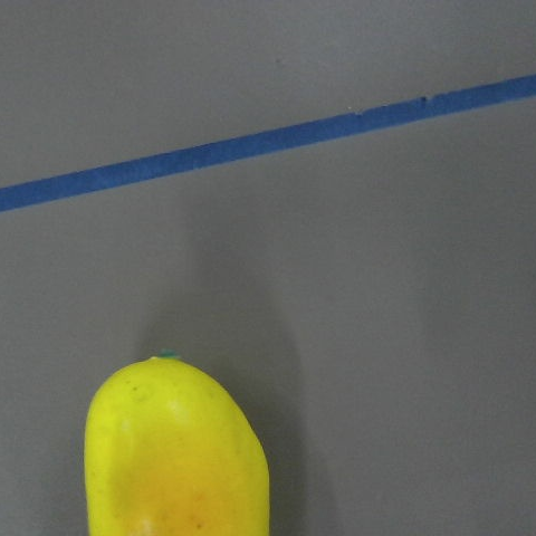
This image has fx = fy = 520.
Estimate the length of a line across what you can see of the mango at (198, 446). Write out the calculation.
Actual size: about 6.3 cm
Edge pixels: (85, 446), (260, 446)
Size in the image = 260 - 85 = 175 px
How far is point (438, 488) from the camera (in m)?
0.23
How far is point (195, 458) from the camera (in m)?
0.17
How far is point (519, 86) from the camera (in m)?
0.23
